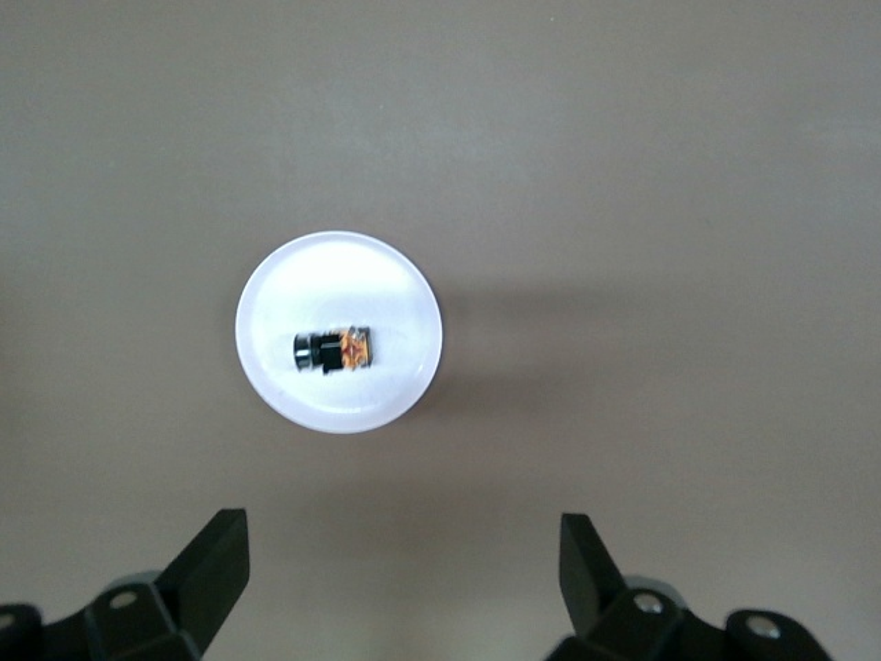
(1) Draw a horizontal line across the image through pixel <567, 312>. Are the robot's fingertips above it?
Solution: No.
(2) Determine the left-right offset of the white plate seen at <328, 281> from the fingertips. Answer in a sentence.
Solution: That's 9.1 cm left.
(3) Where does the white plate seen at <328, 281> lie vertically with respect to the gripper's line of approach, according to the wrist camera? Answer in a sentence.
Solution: Moving 6.8 cm up aligns it.
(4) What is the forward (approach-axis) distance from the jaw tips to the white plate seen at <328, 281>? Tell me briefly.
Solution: 33.0 cm from the fingertips.
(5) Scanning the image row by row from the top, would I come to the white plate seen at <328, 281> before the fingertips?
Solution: Yes.
